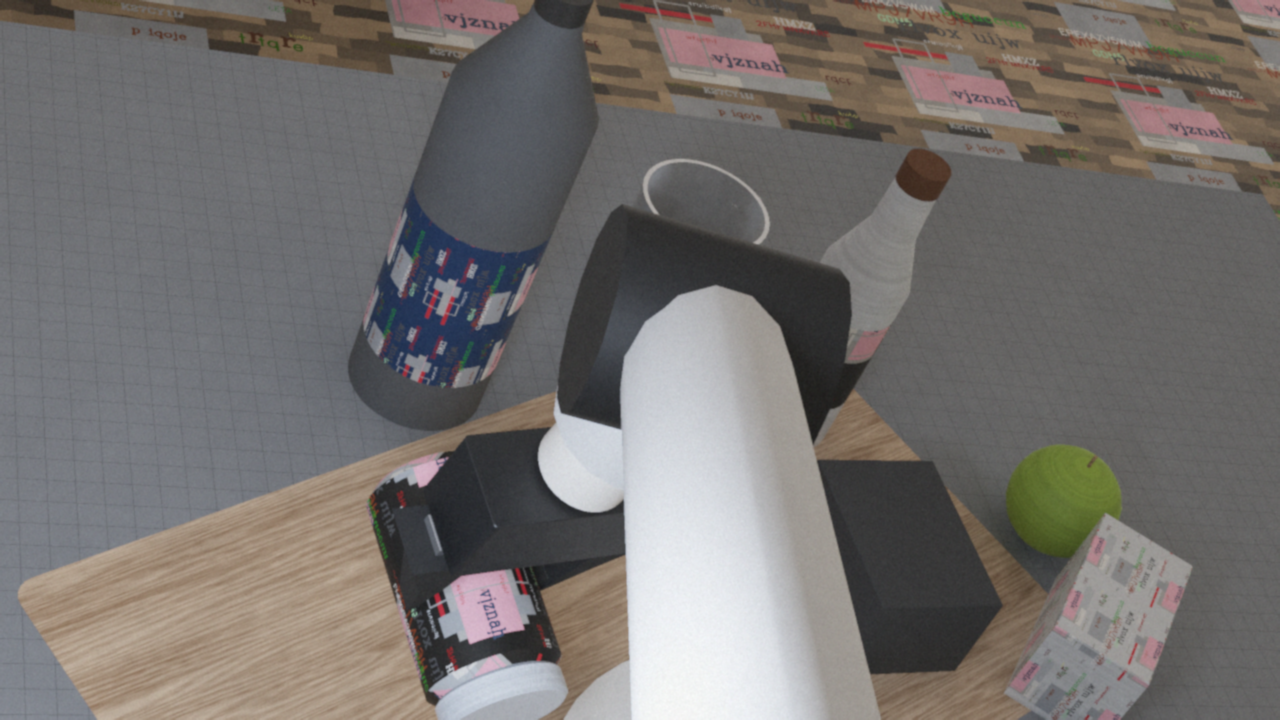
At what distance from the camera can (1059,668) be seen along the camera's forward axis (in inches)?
50.28

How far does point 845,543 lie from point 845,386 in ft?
0.458

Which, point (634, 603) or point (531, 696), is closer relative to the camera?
point (634, 603)

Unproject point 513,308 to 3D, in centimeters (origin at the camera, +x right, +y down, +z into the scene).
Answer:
(-7.6, -3.1, 124.6)

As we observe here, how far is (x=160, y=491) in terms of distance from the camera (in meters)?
1.188

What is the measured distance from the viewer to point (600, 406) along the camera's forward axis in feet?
2.661

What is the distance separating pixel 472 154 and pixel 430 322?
0.125 metres

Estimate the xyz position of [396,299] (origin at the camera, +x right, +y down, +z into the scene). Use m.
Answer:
(-0.145, -0.036, 1.238)

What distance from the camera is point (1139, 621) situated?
1291 millimetres

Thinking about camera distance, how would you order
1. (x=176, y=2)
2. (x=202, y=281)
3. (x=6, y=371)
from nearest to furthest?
(x=6, y=371) < (x=202, y=281) < (x=176, y=2)

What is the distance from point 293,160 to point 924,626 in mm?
539

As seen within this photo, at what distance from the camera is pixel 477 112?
1.142m

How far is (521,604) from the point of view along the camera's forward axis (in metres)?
0.992

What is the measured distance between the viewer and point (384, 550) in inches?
40.06

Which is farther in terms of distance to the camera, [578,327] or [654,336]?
[578,327]

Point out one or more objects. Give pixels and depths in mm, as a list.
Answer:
- box (907, 565): 1256 mm

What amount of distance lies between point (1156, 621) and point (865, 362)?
0.808 ft

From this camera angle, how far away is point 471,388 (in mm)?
1283
